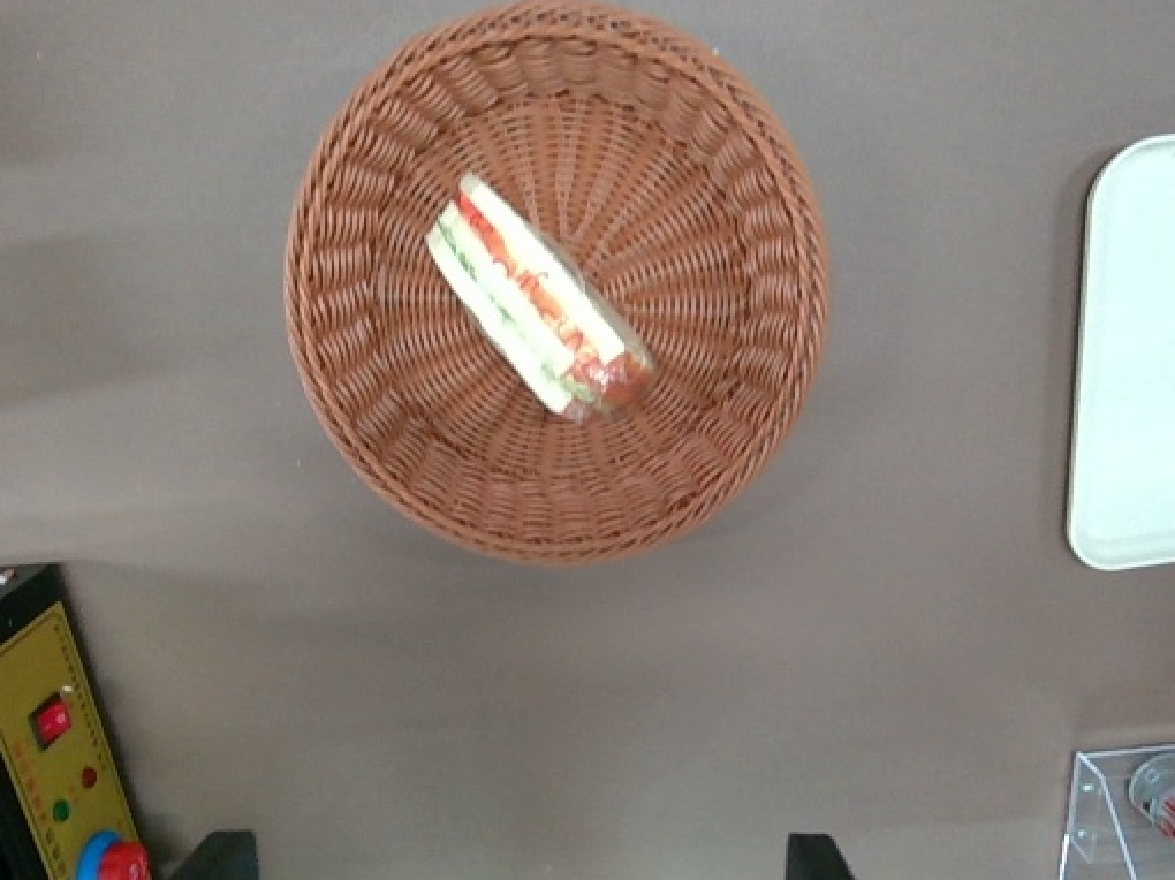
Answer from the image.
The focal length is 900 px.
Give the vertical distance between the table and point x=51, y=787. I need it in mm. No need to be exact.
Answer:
83 mm
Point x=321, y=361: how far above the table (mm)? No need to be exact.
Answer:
50 mm
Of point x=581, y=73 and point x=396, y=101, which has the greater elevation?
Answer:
point x=396, y=101
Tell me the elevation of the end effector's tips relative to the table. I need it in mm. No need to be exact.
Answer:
419 mm
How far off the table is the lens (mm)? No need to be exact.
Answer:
552 mm
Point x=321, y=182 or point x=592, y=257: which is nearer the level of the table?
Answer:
point x=592, y=257
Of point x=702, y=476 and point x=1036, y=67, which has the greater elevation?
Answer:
point x=702, y=476
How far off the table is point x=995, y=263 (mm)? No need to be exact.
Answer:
0 mm
